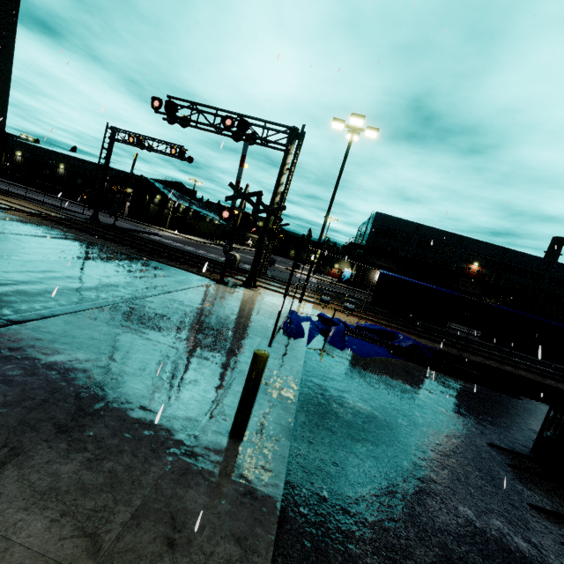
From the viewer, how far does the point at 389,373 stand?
8844 mm

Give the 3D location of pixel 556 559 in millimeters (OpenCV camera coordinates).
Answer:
(3451, 3484, 3545)

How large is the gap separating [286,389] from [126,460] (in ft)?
10.1

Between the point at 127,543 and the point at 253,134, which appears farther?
the point at 253,134

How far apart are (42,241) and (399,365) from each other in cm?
1622

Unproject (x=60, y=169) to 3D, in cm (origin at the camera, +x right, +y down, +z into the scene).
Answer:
(-4168, -2113, 5303)

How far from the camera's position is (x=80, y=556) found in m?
2.06

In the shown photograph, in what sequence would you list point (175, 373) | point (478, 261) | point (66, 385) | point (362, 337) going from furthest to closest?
point (478, 261) → point (362, 337) → point (175, 373) → point (66, 385)

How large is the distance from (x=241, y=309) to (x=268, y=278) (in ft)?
43.2

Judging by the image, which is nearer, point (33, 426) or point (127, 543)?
point (127, 543)

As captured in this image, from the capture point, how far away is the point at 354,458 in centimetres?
429

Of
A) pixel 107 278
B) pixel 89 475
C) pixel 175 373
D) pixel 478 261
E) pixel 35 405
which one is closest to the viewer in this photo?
pixel 89 475

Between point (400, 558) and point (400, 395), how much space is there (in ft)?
15.7

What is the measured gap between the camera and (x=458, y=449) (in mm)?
5477

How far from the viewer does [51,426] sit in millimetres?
3074

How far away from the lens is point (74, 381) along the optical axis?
12.8 feet

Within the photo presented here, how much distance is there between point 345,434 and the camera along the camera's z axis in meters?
4.83

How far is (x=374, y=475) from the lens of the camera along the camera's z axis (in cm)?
406

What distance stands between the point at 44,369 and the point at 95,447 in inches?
68.5

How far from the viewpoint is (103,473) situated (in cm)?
272

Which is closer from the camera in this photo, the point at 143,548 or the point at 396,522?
the point at 143,548

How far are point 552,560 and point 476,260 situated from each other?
5986 cm

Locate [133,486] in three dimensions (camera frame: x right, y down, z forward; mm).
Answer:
(-1412, 1948, 2682)
